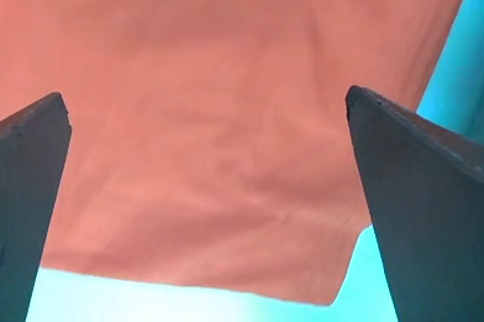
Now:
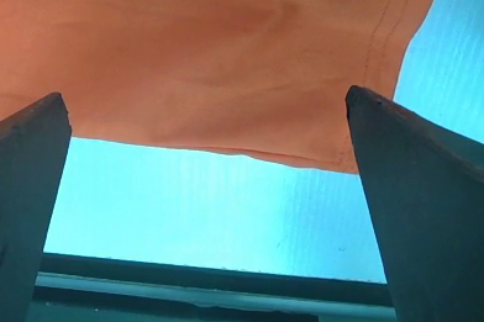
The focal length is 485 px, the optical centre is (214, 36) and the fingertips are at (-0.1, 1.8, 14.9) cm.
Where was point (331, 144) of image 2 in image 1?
[309, 289]
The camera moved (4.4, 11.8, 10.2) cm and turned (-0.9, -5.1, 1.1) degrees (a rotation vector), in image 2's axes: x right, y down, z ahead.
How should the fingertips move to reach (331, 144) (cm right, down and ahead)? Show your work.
Match in image 1: (309, 289)
Lens distortion: small
With the camera's turn undone = (309, 289) rotated by (0.9, 5.1, -1.1) degrees = (359, 283)
Shift in y = 283 - 144 = 139 px
Pixels from centre = 283 - 36 = 247 px
Depth = (focal length · move down - pixels from centre · move ahead) / shift = (485 · 11.8 - 247 · 10.2) / 139 = (5723 - 2519.4) / 139 = 3203.6 / 139 = 23.0 cm
Right of the camera = (x - centre x) · depth / focal length = (331 - 214) · 23.0 / 485 = 5.5 cm
Down from the camera = (y - centre y) · depth / focal length = (144 - 36) · 23.0 / 485 = 5.1 cm
From the fingertips = (right, down, depth) - fingertips = (5.5, 5.1, 23.0) - (-0.1, 1.8, 14.9) = (5.6, 3.3, 8.1) cm
Would the fingertips close on that exact spot? no
